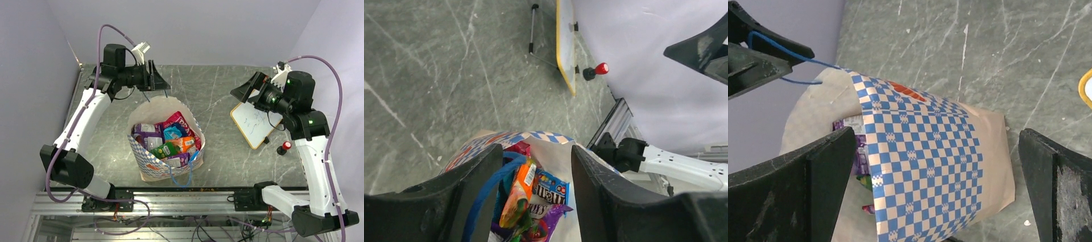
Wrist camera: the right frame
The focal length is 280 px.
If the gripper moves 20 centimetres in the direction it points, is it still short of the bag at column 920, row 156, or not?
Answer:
no
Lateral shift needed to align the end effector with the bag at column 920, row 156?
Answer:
Probably 2.8 centimetres left.
